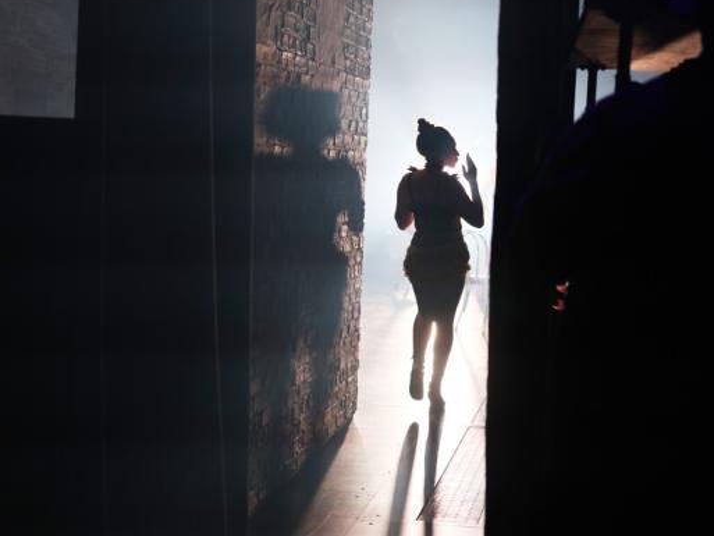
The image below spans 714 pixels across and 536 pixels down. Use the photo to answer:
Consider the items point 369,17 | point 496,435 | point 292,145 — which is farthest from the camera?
point 369,17

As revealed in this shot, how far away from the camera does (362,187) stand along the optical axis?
243 inches

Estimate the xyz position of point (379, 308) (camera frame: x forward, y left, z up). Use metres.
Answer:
(10.88, -0.25, -0.44)

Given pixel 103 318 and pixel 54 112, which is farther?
pixel 54 112

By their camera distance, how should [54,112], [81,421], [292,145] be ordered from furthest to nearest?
1. [54,112]
2. [292,145]
3. [81,421]

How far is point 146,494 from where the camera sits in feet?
10.6

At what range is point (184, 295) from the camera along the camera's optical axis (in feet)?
10.5

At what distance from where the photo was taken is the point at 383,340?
8.85m

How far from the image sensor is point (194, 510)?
3.32 m

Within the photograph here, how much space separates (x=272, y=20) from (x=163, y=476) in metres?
1.85

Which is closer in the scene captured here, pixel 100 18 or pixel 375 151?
pixel 100 18

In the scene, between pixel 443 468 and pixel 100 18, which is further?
pixel 443 468

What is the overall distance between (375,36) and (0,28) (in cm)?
1248

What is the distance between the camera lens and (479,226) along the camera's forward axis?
5516mm

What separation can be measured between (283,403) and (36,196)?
1.94m

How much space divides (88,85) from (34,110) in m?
7.51

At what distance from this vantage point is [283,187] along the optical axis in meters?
4.46

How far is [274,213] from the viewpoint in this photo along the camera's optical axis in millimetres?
4370

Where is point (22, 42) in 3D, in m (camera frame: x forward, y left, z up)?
(9.64, 3.10, 2.12)

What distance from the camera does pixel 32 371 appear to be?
2937mm

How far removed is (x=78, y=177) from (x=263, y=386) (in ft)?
5.04

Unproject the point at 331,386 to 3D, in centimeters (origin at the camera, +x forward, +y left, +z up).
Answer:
(555, 13, -66)

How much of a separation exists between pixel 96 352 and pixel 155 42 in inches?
37.5
